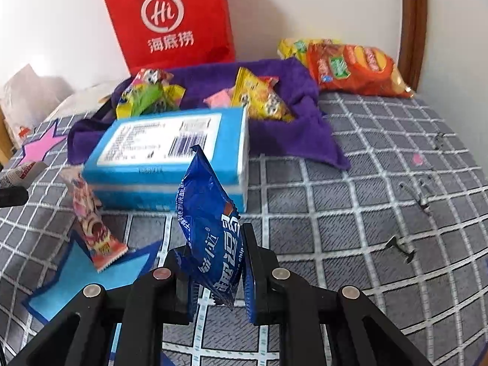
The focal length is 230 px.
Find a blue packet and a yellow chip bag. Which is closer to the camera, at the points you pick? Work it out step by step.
Blue packet: at (207, 214), depth ≈ 8.9 cm
Yellow chip bag: at (251, 91), depth ≈ 25.4 cm
Depths: 8.9 < 25.4
Answer: blue packet
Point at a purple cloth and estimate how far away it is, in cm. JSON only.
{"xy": [307, 137], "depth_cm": 22.2}
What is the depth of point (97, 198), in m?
0.215
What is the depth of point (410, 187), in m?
0.179
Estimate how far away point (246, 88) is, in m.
0.259
